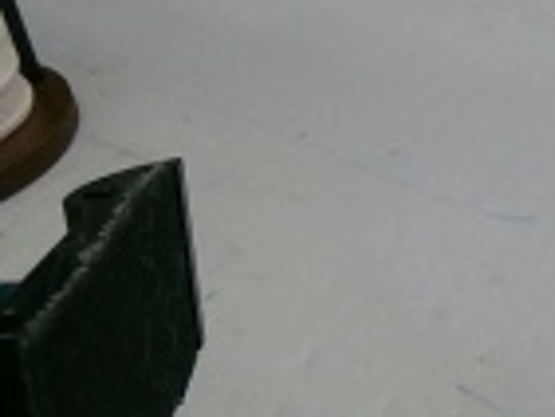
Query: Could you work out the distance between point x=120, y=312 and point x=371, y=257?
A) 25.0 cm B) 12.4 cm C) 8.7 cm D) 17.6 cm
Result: D
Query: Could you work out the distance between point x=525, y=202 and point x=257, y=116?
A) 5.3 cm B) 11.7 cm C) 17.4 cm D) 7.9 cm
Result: B
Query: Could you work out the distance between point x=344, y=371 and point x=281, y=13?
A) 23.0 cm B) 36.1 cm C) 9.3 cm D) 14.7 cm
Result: A
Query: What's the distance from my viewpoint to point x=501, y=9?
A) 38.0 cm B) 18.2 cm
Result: A
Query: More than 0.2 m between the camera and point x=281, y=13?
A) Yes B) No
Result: A
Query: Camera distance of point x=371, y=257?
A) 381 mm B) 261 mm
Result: B
